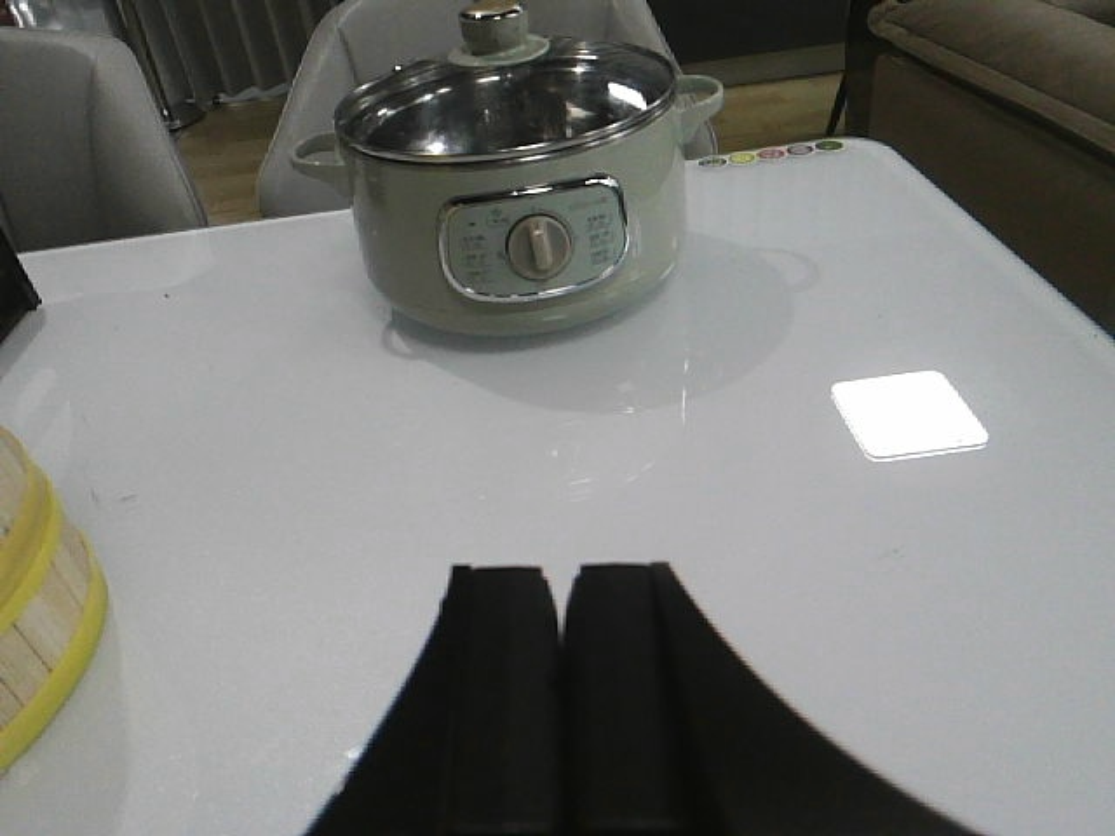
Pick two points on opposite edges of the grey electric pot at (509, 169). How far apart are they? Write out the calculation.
Physical span: about 25.4 cm
Edges: (335, 115), (681, 238)
Span in pixels = sqrt((681 - 335)^2 + (238 - 115)^2) = 367 px
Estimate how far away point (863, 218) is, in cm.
69.5
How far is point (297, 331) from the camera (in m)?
0.647
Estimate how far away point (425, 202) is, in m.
0.529
